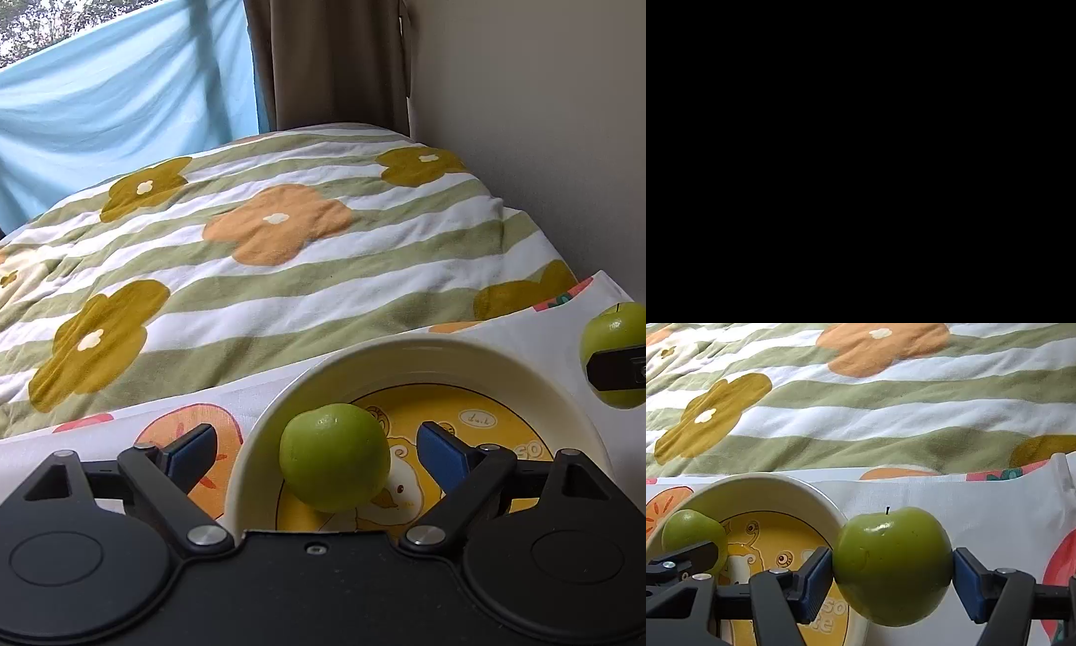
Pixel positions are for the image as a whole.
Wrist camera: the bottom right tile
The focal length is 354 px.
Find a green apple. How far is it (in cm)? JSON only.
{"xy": [892, 564], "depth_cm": 12.1}
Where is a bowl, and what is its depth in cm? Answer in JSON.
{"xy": [772, 488], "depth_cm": 25.5}
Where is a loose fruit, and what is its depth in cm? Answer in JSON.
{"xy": [694, 533], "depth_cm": 21.5}
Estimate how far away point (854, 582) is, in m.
0.125
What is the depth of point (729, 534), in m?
0.260
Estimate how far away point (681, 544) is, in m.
0.212
